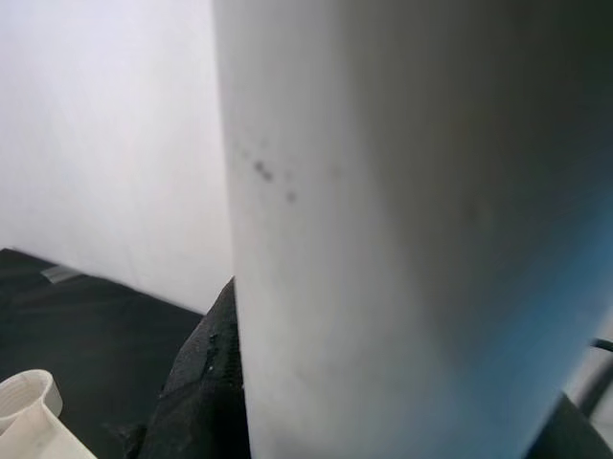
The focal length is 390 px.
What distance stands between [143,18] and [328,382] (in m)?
0.429

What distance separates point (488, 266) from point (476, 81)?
0.043 meters

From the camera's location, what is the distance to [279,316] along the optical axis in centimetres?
7.5

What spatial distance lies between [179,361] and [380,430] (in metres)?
0.037

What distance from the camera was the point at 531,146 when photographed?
3.61 inches

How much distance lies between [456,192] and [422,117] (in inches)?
0.77

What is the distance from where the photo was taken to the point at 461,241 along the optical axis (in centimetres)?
8.7

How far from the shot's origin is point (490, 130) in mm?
91

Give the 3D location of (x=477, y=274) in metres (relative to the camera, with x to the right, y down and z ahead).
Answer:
(0.035, 0.010, 0.085)

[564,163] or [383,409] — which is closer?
[383,409]

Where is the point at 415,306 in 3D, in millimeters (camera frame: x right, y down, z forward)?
(21, 16, 79)

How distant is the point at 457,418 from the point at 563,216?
5.6 centimetres

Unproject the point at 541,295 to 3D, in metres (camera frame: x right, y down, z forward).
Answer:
(0.050, 0.015, 0.087)

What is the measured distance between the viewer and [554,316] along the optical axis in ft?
0.283

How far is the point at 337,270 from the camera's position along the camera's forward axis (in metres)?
0.084

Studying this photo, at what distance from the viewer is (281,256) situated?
82mm

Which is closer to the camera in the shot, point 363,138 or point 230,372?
point 230,372

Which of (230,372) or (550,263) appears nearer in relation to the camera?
(230,372)

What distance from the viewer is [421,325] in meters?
0.076

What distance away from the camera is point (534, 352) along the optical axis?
7.8 cm
